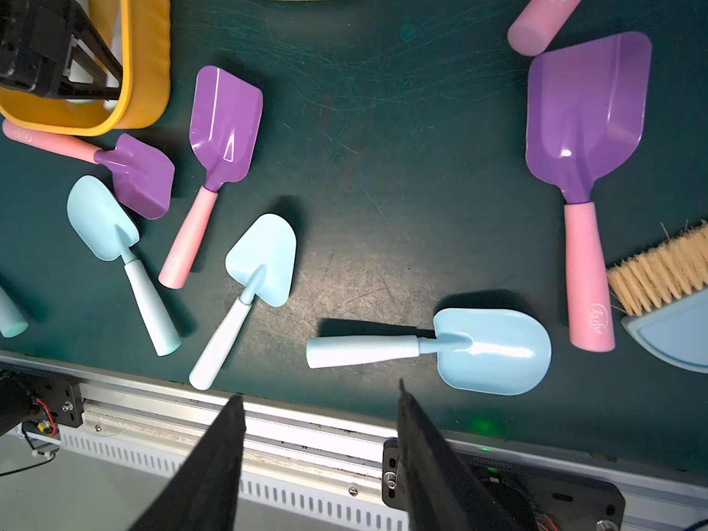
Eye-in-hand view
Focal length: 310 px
<question>To stack the light blue shovel at [470, 350] on top of the brushed metal rail at [303, 430], which way across the picture must the light blue shovel at [470, 350] be moved, right or left?</question>
<answer>left</answer>
<question>With a depth crop keeping only points farther than some threshold, which of the purple shovel at [581, 138] or the brushed metal rail at [303, 430] could be kept while the other is removed?</question>
<answer>the brushed metal rail</answer>
<question>Using a camera frame where z increases straight out from the lens, is the z value of the purple shovel at [581, 138] larger than that of the brushed metal rail at [303, 430]?</question>
<answer>no</answer>
<question>If the left and right halves of the photo were swapped, would the light blue shovel at [470, 350] end up in the right half?</question>
<answer>no</answer>
<question>Scanning the image like a line of English text, which would you come to first, the brushed metal rail at [303, 430] or the purple shovel at [581, 138]?</question>
<answer>the brushed metal rail</answer>
